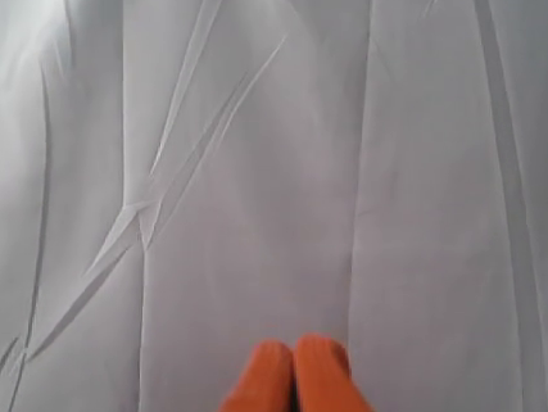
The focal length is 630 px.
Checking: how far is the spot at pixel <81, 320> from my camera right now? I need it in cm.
73.5cm
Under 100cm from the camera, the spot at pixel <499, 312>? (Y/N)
Y
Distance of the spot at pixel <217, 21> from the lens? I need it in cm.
68.6cm
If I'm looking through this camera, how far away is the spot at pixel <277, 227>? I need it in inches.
27.8in
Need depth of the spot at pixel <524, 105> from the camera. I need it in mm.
668mm
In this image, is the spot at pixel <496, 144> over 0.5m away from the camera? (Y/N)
Y
